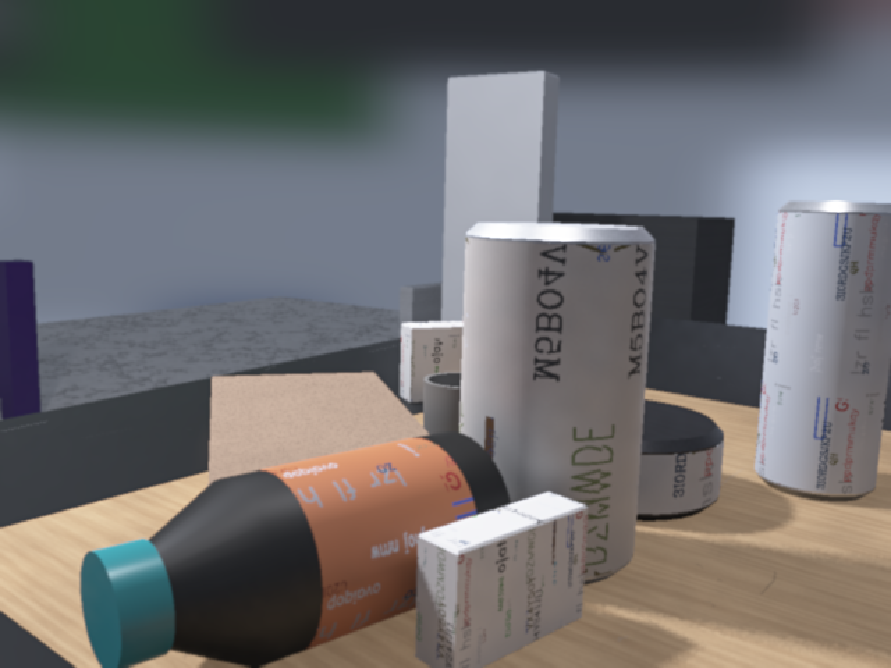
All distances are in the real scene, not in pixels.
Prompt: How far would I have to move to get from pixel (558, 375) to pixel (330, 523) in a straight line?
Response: 0.089 m.

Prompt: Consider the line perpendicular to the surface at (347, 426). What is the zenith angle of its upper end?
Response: 0°.

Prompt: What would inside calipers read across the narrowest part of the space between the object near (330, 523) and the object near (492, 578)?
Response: 0.004 m.

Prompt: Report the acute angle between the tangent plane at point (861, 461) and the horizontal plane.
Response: 90°.

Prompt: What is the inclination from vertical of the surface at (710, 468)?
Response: 0°.

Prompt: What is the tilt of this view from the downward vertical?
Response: 81°.

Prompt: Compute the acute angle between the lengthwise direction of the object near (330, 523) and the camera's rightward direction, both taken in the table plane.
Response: 41°.

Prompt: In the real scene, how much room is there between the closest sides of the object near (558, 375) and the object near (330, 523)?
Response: 0.008 m.

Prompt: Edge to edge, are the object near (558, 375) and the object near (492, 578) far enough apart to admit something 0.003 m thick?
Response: Yes.

